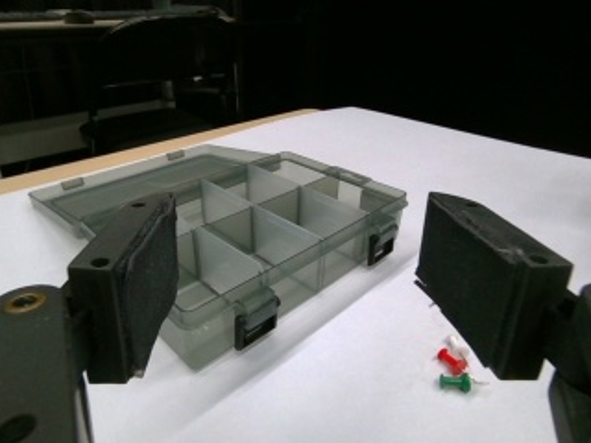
How far into the scene is the spot at (340, 347), counting from the camera? Answer: From where the picture was taken, the spot at (340, 347) is about 22.3 cm away.
What's the range from the camera to the spot at (255, 183)? Answer: Relative to the camera, the spot at (255, 183) sits at a depth of 34.6 cm.
Is the spot at (213, 205) more in the foreground than the spot at (554, 268)? (Y/N) Answer: N
Taking depth into account, what's the distance between the spot at (255, 183) and the spot at (554, 268)? Answer: Measured in 3D, the distance from the spot at (255, 183) to the spot at (554, 268) is 28.6 cm.
Tell me the distance between the camera and the spot at (405, 226). Answer: The spot at (405, 226) sits 34.5 cm from the camera.
From where this photo was taken, how far away is the spot at (52, 72)? Answer: Relative to the camera, the spot at (52, 72) sits at a depth of 130.5 cm.
what is distance of the spot at (0, 135) to the camera Answer: The spot at (0, 135) is at a depth of 131.5 cm.
Compute the norm of the vector from the spot at (0, 135) to the spot at (52, 72). Answer: The estimated distance from the spot at (52, 72) to the spot at (0, 135) is 28.2 cm.
